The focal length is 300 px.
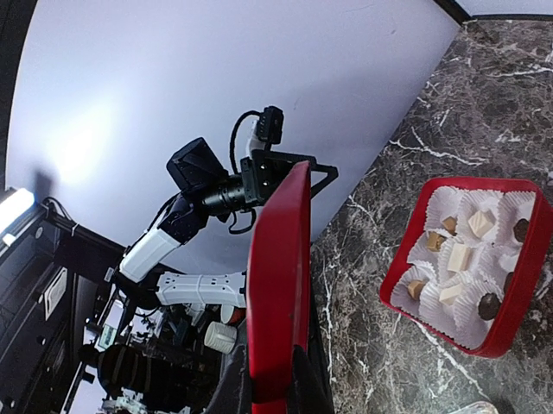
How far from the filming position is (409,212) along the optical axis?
0.462 m

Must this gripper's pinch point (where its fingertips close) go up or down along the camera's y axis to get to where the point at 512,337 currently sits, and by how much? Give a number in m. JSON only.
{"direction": "down", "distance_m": 0.077}

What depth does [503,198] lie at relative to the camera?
10.65 inches

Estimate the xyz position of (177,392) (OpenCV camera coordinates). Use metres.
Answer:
(-0.944, 1.923, 2.560)

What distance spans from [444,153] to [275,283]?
47.7 centimetres

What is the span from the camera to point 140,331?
3276 millimetres

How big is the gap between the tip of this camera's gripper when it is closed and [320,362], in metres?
0.472

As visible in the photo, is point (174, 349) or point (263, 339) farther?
point (174, 349)

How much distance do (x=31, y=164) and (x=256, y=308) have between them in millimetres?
929

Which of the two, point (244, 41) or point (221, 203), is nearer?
point (221, 203)

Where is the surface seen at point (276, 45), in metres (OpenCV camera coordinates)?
(0.018, -0.345, 0.564)

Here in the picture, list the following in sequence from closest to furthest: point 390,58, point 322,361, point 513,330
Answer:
1. point 513,330
2. point 322,361
3. point 390,58

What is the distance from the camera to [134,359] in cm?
237.8

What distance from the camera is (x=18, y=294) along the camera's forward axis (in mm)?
3011

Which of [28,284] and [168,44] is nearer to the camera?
[168,44]

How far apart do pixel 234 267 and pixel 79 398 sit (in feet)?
10.688

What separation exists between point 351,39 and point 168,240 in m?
0.553

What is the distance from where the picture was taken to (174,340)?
314.6 cm

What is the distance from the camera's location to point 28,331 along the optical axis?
2.960 metres

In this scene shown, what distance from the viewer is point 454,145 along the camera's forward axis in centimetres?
41.6

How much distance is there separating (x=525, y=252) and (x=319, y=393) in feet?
0.864

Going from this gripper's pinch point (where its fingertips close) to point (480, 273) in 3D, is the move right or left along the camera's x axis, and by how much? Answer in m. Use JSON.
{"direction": "right", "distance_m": 0.238}

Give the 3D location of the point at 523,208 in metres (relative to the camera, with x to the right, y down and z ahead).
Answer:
(0.285, 0.001, 0.246)

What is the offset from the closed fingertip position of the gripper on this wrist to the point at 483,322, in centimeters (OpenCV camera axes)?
(22.8, 7.0, 14.8)

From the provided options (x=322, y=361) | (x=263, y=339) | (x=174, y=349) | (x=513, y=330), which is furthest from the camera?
(x=174, y=349)

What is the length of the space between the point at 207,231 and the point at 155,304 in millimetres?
264

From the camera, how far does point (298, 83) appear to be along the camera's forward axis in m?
0.603
